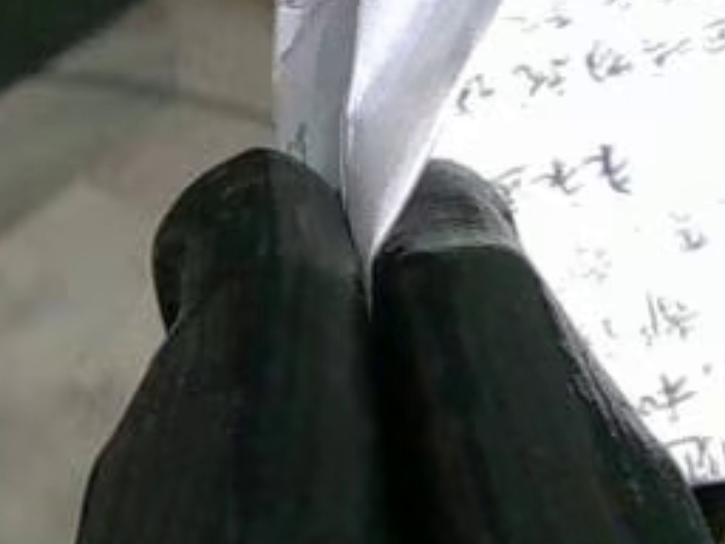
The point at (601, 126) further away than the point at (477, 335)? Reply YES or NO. YES
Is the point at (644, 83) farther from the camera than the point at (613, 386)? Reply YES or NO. YES
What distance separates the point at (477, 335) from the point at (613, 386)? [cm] around 1.0cm
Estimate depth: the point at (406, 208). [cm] around 8.9cm
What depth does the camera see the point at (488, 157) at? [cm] around 12.1cm
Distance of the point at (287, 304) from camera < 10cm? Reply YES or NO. YES
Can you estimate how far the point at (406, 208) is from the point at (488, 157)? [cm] around 3.5cm
